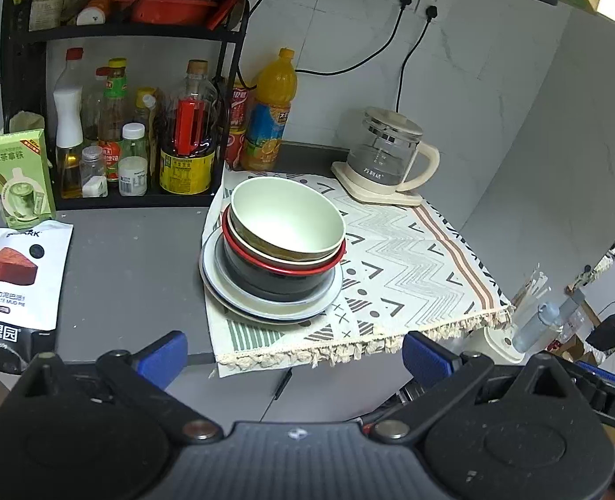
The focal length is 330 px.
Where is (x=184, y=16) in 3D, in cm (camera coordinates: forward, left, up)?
(38.1, 18.5, 35.9)

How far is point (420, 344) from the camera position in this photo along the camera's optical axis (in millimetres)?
120

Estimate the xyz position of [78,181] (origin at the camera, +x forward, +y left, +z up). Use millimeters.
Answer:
(480, 414, 127)

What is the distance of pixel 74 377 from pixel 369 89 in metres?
0.876

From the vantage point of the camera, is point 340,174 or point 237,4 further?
point 340,174

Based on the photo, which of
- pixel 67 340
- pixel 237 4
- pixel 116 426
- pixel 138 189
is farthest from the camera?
pixel 138 189

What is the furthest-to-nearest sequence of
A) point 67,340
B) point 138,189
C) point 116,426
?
point 138,189
point 67,340
point 116,426

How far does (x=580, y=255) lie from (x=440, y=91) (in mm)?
781

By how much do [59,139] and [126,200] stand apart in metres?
0.175

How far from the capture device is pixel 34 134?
336mm

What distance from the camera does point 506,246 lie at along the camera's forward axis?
1.211m

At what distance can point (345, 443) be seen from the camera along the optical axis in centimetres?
5.5

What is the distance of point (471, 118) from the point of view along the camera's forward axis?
3.175 feet

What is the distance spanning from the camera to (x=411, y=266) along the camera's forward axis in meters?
0.639

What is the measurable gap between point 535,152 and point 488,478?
141.2 centimetres

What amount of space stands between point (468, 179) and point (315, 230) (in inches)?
39.45

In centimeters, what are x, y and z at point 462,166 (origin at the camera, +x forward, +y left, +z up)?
(112.6, -59.4, 32.0)

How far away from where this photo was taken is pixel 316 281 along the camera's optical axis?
43.5cm

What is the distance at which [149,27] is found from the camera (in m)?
0.364

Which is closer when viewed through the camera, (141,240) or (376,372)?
(141,240)

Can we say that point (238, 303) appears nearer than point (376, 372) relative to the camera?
Yes

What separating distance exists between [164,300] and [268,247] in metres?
0.181

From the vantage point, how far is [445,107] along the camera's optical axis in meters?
0.900
